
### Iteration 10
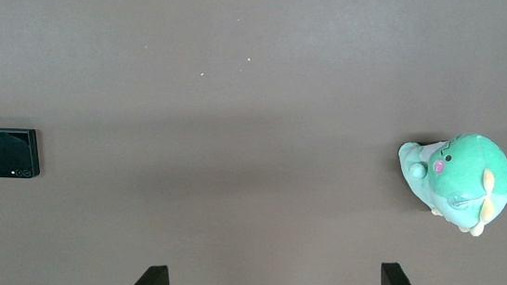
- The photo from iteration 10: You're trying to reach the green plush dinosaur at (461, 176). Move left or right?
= right

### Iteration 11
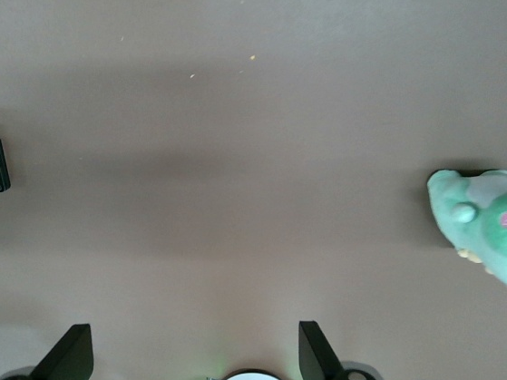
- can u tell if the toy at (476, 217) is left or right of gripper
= right
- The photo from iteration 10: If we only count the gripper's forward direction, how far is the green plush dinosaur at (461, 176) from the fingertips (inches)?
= 11.2
